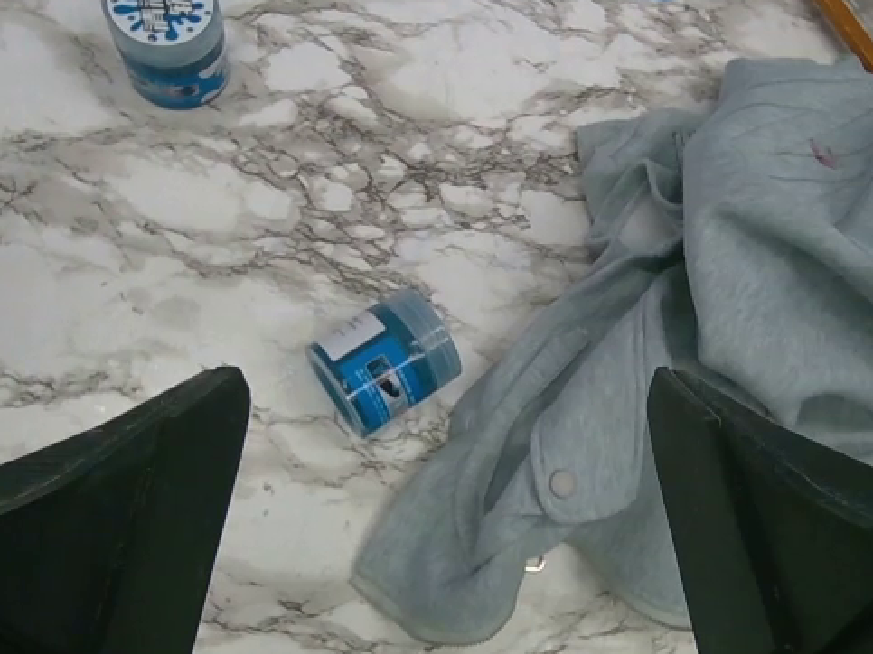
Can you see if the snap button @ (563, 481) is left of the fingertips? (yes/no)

No.

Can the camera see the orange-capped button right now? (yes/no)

No.

